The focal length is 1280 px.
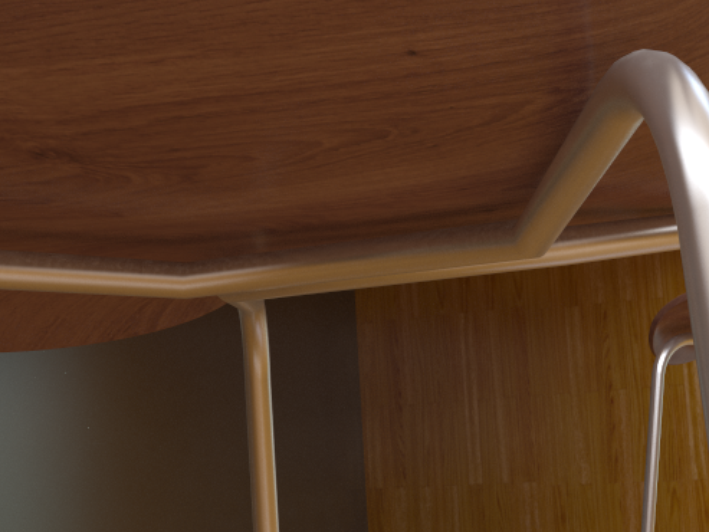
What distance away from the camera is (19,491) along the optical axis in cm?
155

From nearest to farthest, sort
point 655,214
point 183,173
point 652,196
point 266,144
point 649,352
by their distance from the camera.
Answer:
point 266,144, point 183,173, point 652,196, point 655,214, point 649,352

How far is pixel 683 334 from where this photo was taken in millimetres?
1206

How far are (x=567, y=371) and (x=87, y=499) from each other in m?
0.82

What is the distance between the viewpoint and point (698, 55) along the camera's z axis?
0.29 m

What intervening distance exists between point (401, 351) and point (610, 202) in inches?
73.1

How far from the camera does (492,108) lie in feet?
0.92

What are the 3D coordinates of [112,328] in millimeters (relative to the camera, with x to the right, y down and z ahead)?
(-100, 26, 550)

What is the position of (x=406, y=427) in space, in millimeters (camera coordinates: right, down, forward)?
(91, 282, 2222)

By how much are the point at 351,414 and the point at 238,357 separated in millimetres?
346

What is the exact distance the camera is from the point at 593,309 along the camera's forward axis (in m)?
2.07

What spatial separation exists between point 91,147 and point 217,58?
2.3 inches

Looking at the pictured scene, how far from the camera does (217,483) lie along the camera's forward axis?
1884mm

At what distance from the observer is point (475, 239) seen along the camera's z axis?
0.37 m

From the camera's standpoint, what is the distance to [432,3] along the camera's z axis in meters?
0.24

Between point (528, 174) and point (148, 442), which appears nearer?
point (528, 174)

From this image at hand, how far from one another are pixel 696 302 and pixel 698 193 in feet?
0.06

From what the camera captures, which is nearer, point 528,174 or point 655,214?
point 528,174

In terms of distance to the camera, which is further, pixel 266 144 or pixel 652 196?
pixel 652 196

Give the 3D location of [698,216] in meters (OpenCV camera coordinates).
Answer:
(0.06, -0.01, 0.20)

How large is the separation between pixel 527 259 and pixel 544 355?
5.71 feet

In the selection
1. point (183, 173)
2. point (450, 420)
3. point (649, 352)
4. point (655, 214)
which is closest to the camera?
point (183, 173)

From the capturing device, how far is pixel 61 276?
403 millimetres
